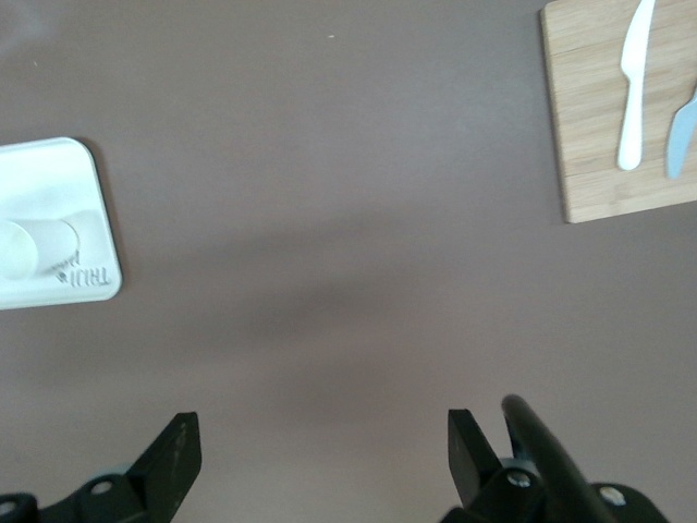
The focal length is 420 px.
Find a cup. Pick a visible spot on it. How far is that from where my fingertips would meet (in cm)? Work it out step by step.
Where the fingertips would meet: at (323, 416), depth ≈ 16.4 cm
Cup: at (35, 245), depth ≈ 49.9 cm
Ahead = object depth - fingertip depth = 49.9 - 16.4 = 33.5 cm
Right of the fingertips ≈ -36.7 cm
Down from the fingertips ≈ -8.1 cm
Total distance = sqrt(ahead^2 + right^2 + down^2) = sqrt(33.5^2 + (-36.7)^2 + (-8.1)^2) = 50.3 cm
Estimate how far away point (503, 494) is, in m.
0.098
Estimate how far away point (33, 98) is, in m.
0.541
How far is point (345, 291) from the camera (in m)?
0.550
